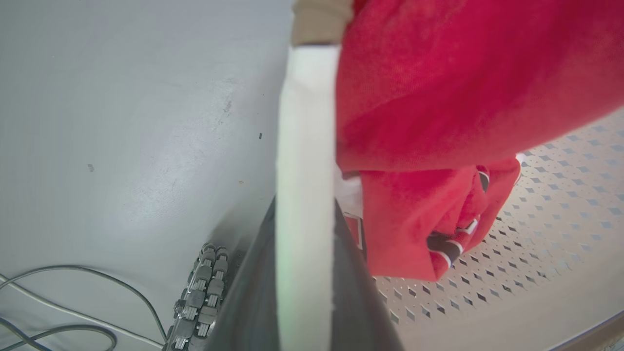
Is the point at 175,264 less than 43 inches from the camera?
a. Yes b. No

a. Yes

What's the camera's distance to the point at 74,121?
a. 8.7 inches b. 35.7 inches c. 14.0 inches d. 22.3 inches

c. 14.0 inches

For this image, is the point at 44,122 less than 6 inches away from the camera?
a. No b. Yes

a. No

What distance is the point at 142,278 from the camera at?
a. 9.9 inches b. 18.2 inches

b. 18.2 inches

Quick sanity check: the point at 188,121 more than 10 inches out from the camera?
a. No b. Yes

b. Yes

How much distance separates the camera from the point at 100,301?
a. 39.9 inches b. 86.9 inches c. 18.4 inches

c. 18.4 inches

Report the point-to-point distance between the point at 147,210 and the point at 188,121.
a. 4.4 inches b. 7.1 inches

b. 7.1 inches

